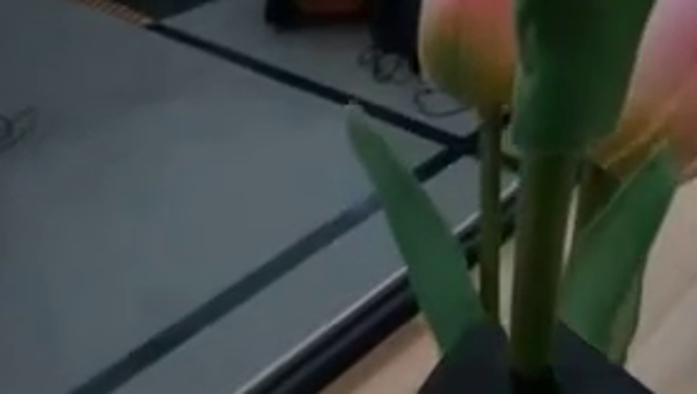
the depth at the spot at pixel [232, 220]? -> 216.5 centimetres
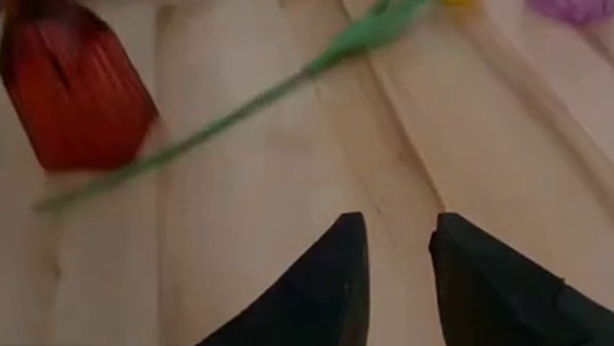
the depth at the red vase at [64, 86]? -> 28.2 centimetres
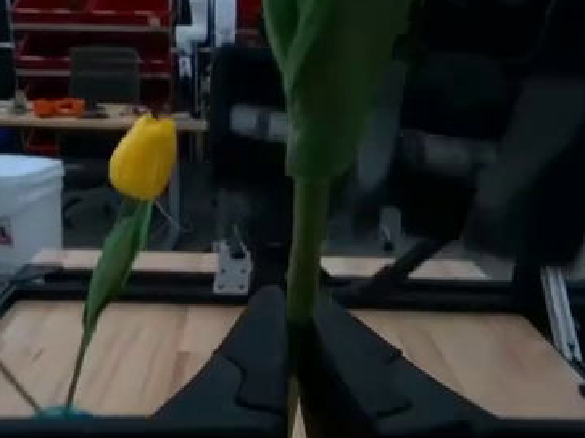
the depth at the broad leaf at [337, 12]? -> 7.3 centimetres
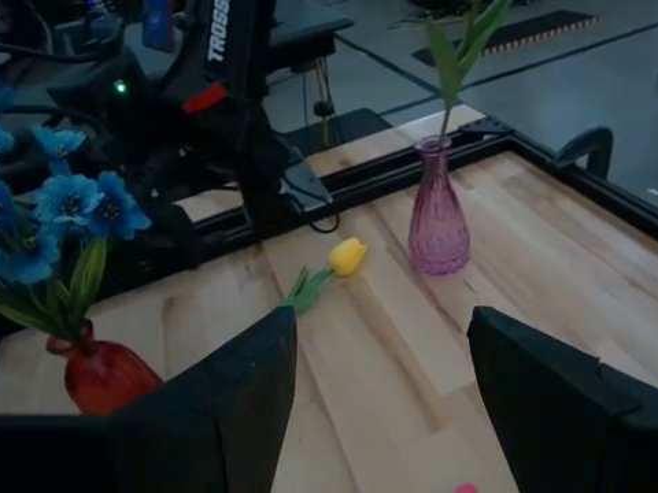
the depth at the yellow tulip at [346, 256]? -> 49.5 centimetres
